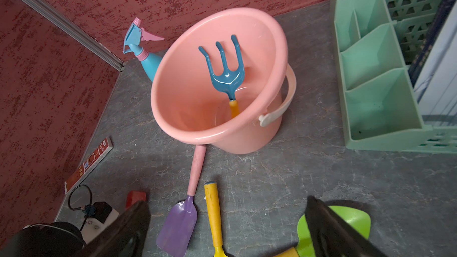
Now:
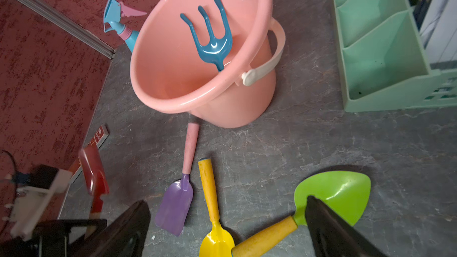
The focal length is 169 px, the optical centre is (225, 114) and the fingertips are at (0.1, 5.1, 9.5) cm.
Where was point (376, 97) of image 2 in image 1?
[376, 140]
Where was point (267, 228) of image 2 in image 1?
out of view
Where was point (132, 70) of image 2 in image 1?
[152, 98]
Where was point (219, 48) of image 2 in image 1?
[232, 79]
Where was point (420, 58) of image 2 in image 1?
[414, 110]
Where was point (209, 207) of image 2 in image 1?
[213, 232]
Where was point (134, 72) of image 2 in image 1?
[155, 99]
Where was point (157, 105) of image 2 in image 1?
[176, 134]
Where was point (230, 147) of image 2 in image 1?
[236, 172]
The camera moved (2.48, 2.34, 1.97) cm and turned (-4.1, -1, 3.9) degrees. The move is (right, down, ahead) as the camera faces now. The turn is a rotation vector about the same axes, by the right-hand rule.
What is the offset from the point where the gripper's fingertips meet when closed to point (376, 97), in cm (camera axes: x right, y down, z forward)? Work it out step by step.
In image 1: (376, 140)
Lens distortion: small, but non-square pixels can throw off triangulation
Depth ≈ 21.8 cm
Right of the camera ≈ 19.6 cm
Down from the camera ≈ -2.0 cm
From the fingertips = (right, down, depth) - fingertips = (19.6, -2.0, 21.8) - (0.1, 5.1, 9.5) = (19.5, -7.1, 12.3) cm
If I closed now, would that point be between the fingertips? no
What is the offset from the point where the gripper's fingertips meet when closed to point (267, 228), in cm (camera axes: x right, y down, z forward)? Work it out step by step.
In image 1: out of view, so can't triangulate
Depth ≈ 25.2 cm
Right of the camera ≈ 6.4 cm
Down from the camera ≈ 15.9 cm
From the fingertips = (right, down, depth) - fingertips = (6.4, 15.9, 25.2) - (0.1, 5.1, 9.5) = (6.3, 10.8, 15.7) cm
If I closed now, would that point be between the fingertips? no
